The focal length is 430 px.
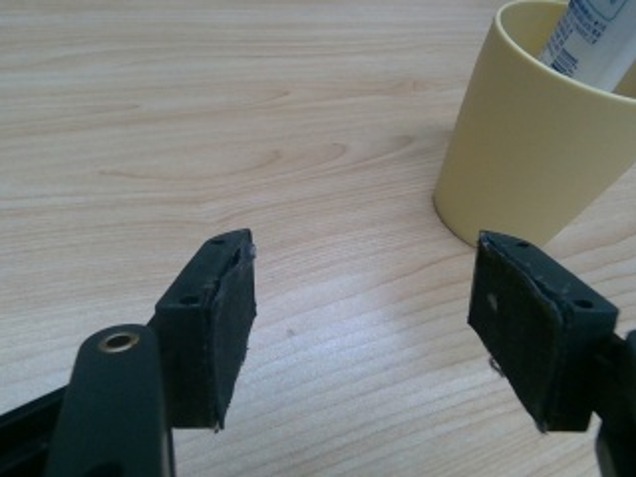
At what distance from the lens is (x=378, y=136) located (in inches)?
11.15

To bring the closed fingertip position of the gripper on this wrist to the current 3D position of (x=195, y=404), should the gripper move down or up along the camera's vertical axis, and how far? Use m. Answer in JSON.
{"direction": "down", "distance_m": 0.021}

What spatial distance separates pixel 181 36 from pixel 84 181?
164 millimetres

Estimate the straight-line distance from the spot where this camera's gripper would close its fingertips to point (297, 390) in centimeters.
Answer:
8.0

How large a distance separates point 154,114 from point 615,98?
0.24 meters

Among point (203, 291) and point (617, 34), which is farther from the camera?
point (617, 34)

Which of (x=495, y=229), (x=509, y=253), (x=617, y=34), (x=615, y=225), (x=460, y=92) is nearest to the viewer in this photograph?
(x=509, y=253)

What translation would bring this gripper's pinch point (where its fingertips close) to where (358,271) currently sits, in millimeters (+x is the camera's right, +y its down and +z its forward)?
(9, 8, 98)

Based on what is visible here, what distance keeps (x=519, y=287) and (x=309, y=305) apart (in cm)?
12.4

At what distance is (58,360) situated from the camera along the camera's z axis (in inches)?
6.47

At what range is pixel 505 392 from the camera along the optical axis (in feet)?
0.60

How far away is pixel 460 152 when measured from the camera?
0.21 metres

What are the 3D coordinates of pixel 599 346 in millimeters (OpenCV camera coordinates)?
(46, 18, 69)

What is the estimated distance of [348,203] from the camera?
0.788 ft

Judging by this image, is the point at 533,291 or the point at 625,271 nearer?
the point at 533,291

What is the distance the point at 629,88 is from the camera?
8.03 inches

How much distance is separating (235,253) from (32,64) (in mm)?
278

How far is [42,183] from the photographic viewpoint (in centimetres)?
21.7

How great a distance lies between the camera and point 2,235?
0.20 metres

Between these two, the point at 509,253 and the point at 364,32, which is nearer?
the point at 509,253

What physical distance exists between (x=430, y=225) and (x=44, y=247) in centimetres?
19.1

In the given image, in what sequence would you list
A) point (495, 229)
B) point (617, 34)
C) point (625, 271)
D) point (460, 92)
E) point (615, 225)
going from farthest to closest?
point (460, 92), point (615, 225), point (625, 271), point (495, 229), point (617, 34)

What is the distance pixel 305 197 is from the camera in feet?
0.78

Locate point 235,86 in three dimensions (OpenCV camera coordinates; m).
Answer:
(-0.056, -0.104, 0.296)

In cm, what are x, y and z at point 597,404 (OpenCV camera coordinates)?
(4.6, 2.7, 7.0)

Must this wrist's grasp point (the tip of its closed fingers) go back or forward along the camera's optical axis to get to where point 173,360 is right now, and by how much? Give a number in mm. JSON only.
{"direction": "back", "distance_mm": 42}

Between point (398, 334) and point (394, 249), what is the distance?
0.05 m
